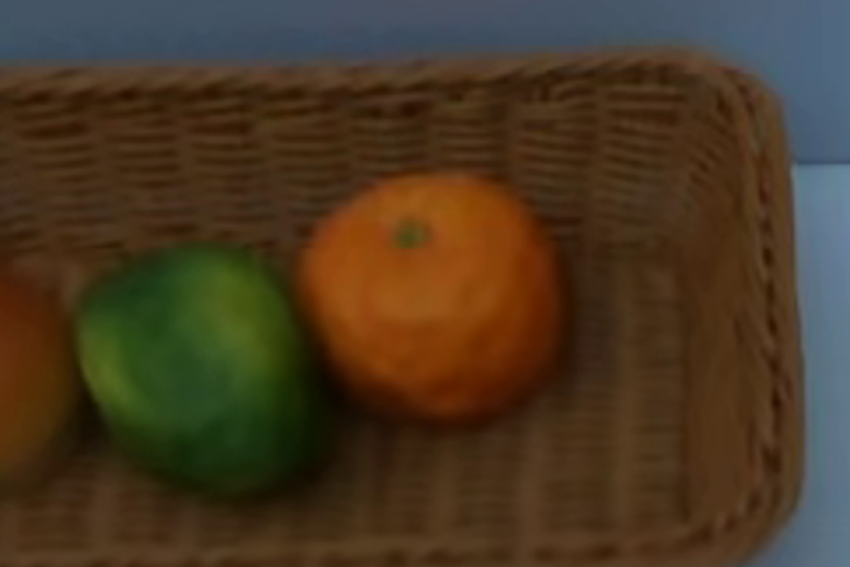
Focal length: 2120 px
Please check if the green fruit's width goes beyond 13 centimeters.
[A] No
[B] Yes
A
